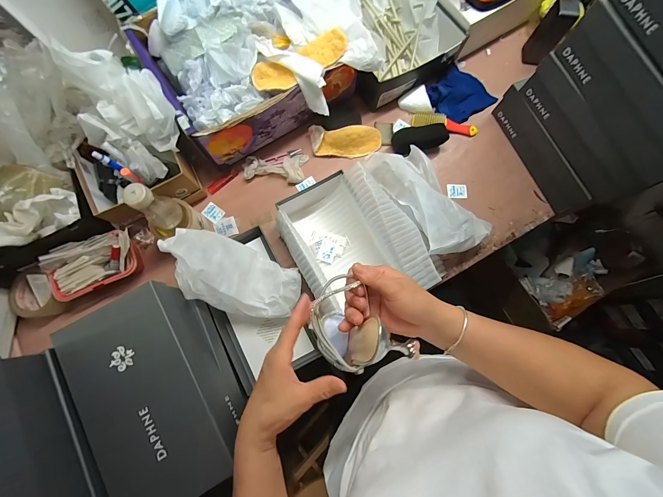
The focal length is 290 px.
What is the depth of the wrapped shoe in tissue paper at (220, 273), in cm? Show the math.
Edges: (157, 246), (300, 295)
Real size across the line of sight ≈ 28.5 cm
Size in pixels = sqrt((300 - 157)^2 + (295 - 246)^2) = 151 px
Depth = focal length * real size / size in pixels = 290 * 28.5 / 151 = 54.7 cm
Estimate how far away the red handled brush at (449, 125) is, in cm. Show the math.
Edges: (411, 117), (477, 129)
Real size across the line of sight ≈ 16.2 cm
Size in pixels = sqrt((477 - 411)^2 + (129 - 117)^2) = 67 px
Depth = focal length * real size / size in pixels = 290 * 16.2 / 67 = 70.1 cm
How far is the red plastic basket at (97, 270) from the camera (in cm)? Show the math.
Edges: (49, 284), (138, 247)
Real size across the line of sight ≈ 19.6 cm
Size in pixels = sqrt((138 - 49)^2 + (284 - 247)^2) = 96 px
Depth = focal length * real size / size in pixels = 290 * 19.6 / 96 = 59.2 cm
